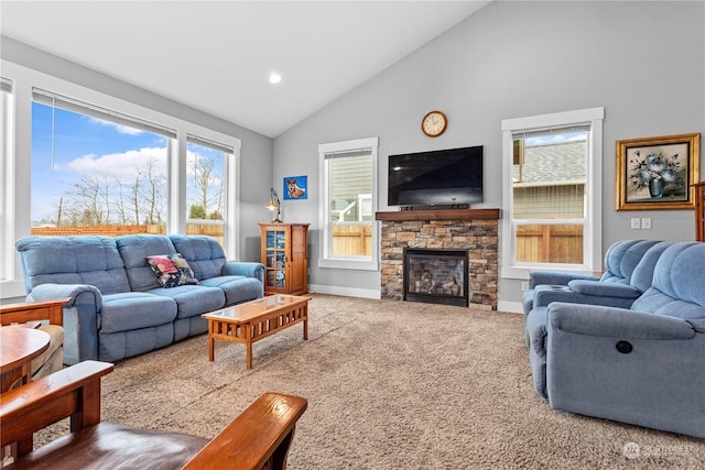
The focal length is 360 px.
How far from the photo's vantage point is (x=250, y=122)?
5414 millimetres

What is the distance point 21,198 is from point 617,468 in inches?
170

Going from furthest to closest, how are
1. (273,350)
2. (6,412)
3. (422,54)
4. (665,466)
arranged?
(422,54)
(273,350)
(665,466)
(6,412)

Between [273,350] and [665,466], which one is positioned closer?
[665,466]

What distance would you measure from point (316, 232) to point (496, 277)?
2677mm

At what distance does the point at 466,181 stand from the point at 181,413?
3898 millimetres

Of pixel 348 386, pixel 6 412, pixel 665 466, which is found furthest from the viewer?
pixel 348 386

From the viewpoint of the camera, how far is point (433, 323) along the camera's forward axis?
3.81 m

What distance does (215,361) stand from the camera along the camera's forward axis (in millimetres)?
2645

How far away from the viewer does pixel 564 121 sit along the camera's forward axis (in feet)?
13.5

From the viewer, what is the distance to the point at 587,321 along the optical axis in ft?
5.90

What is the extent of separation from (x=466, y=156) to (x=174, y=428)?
13.5ft

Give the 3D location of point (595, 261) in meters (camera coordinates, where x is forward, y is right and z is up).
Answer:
(4.00, 2.67, -0.29)

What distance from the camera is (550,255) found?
14.1 ft

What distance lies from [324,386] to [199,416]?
708 millimetres

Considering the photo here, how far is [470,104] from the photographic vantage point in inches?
181

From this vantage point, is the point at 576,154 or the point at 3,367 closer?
the point at 3,367

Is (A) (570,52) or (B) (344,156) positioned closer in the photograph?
(A) (570,52)

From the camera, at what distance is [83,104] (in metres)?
3.50

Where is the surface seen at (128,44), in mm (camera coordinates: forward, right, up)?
(3395, -2089, 1776)

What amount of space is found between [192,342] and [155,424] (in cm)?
139

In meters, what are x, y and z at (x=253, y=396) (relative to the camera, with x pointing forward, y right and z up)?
(2.09, -0.57, -0.93)

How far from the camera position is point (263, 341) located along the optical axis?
3107mm
